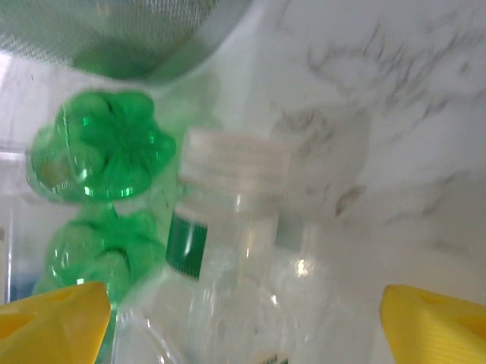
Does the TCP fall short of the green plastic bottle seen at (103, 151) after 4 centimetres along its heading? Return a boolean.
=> true
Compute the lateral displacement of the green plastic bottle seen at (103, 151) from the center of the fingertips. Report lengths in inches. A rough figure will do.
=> left 3
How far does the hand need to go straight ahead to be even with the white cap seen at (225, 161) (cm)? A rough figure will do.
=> 2
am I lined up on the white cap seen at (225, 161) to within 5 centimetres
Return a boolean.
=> true
